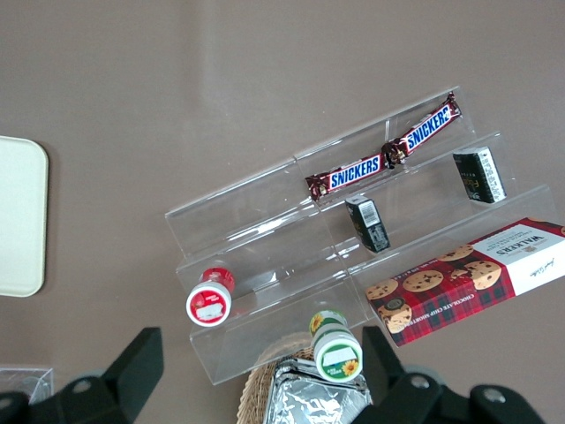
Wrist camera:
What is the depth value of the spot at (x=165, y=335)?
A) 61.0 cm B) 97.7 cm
A)
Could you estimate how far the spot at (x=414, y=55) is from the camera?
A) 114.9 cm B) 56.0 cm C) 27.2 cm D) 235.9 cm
B)
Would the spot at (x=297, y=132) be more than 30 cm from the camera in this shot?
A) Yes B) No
A)
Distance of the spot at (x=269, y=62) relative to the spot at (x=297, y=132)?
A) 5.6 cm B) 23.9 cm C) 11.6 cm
C)
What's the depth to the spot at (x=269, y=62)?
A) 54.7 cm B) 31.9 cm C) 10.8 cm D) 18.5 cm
A)
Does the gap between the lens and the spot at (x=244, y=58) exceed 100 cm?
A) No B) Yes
A)
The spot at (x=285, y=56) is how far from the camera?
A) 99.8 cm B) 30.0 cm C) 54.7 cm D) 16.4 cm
C)
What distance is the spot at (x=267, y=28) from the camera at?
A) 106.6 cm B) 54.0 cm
B)
